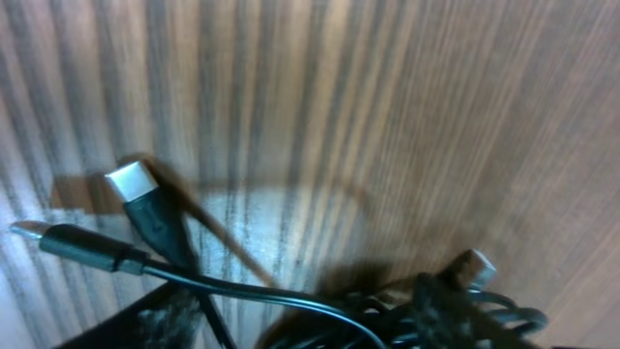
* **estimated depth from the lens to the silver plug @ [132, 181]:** 0.074 metres
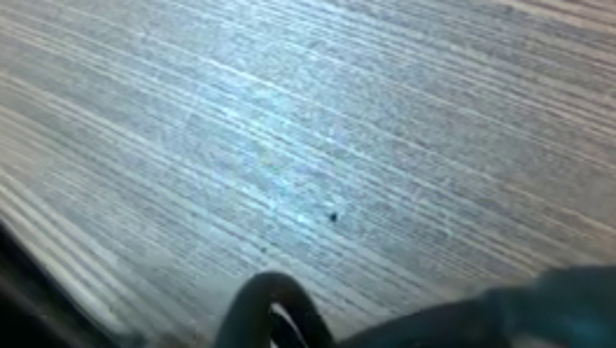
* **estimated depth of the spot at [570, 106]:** 0.212 metres
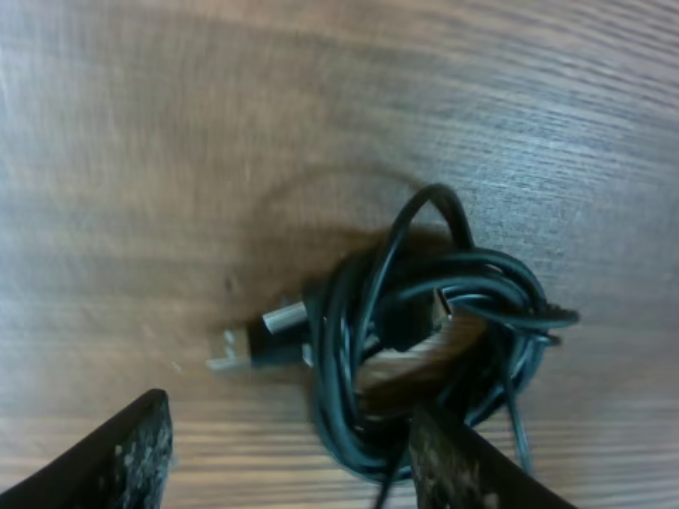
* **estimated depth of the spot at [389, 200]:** 0.142 metres
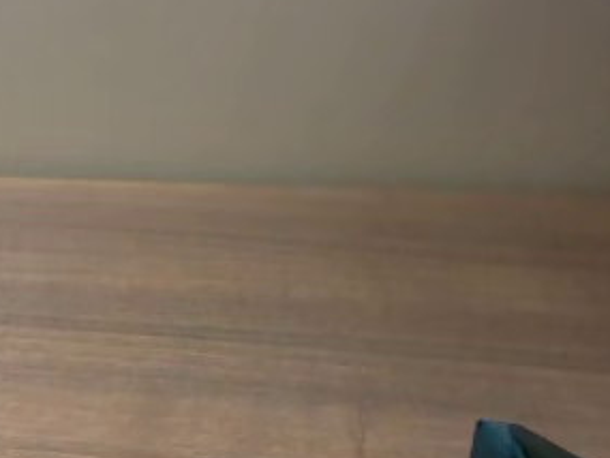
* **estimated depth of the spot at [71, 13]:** 0.550 metres
